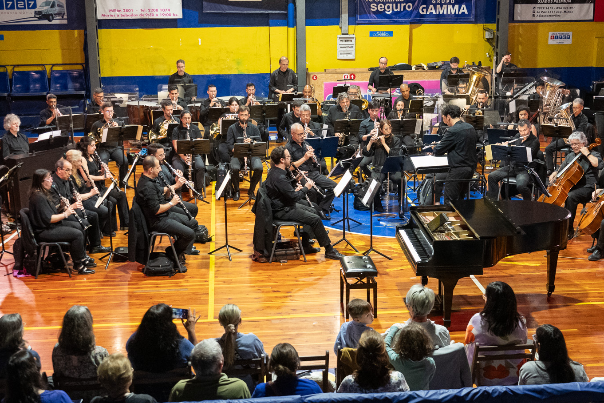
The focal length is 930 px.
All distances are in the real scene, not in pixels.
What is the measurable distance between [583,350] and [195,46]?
16124 mm

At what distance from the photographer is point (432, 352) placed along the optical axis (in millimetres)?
5843

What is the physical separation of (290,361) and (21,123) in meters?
18.9

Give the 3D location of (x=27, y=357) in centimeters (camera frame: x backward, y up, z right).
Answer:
(-502, -85, -150)

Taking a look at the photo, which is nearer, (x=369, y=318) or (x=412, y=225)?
(x=369, y=318)

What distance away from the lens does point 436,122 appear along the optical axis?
16836 millimetres

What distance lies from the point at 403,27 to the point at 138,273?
13.6 metres

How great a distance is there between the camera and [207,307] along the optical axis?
9.84 m

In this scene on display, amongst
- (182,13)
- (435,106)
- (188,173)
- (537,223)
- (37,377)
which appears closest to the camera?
(37,377)

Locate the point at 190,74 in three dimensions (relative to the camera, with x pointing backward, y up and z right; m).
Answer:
(-22.82, 3.05, -2.70)

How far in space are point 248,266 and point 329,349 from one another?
10.1 ft

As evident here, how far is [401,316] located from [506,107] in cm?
950

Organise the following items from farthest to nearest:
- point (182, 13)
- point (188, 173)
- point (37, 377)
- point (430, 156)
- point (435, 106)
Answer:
point (182, 13), point (435, 106), point (188, 173), point (430, 156), point (37, 377)

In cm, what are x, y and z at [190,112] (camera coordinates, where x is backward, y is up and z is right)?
(-1603, 151, -191)

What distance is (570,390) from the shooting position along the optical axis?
156 inches

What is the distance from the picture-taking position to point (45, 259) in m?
11.4

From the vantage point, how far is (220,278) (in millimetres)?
10950

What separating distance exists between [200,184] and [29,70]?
29.9ft

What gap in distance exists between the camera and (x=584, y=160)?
11.8 m

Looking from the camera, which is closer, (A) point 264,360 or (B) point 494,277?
(A) point 264,360

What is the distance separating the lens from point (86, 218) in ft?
39.0

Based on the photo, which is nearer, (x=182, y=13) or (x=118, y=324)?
(x=118, y=324)

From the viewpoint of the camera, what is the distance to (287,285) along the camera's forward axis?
34.8 ft
